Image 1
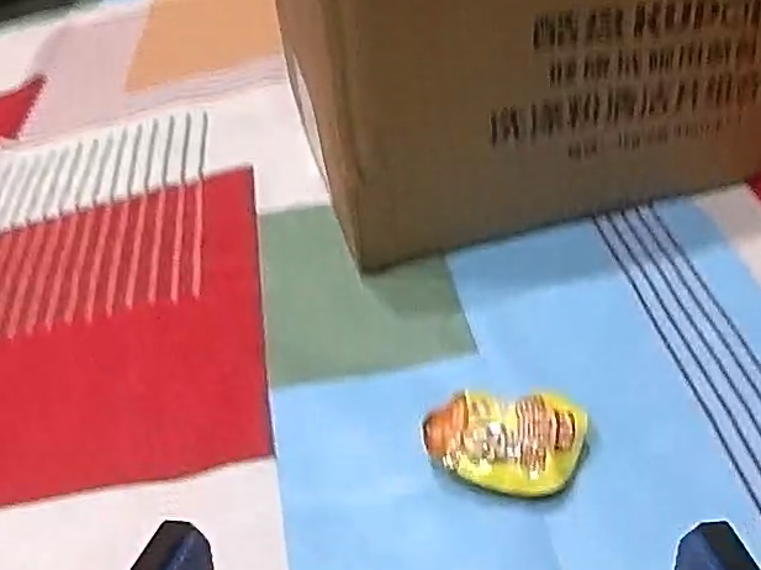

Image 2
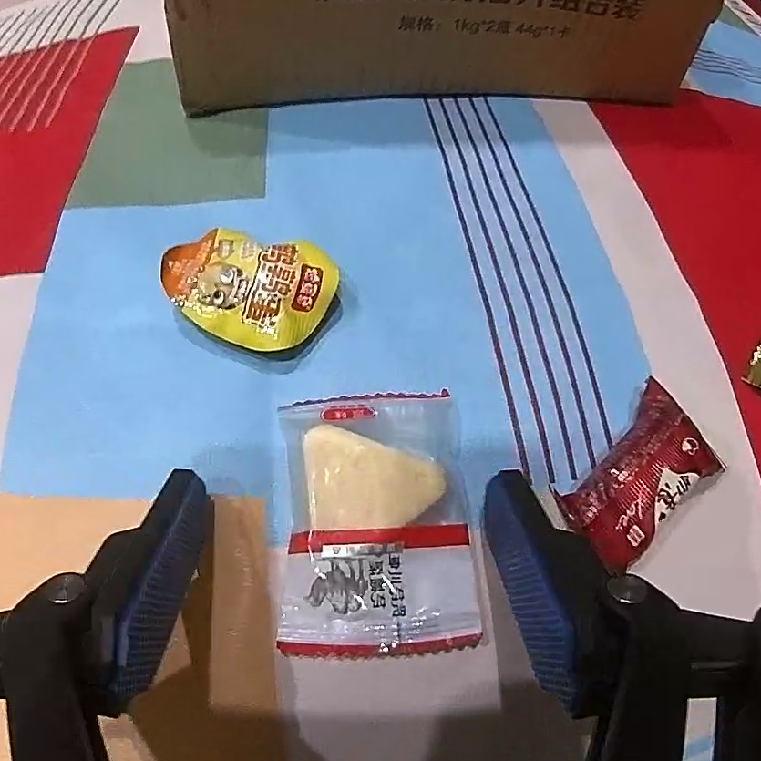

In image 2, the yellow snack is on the left.
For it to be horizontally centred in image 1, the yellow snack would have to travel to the left.
